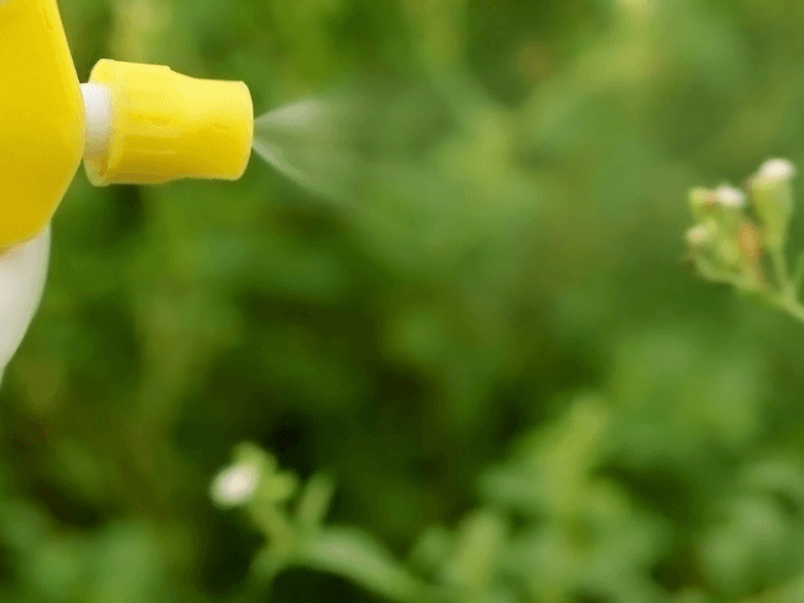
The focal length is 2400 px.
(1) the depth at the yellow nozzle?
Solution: That's 34.9 cm.
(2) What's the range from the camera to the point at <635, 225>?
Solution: 60.0 cm, roughly.
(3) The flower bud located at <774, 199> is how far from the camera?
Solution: Maybe 42.1 cm.
